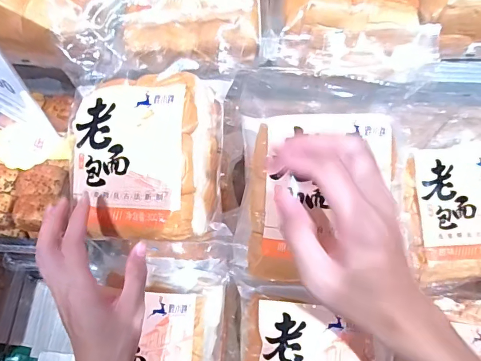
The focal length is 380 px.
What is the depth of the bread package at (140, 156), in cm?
40.3
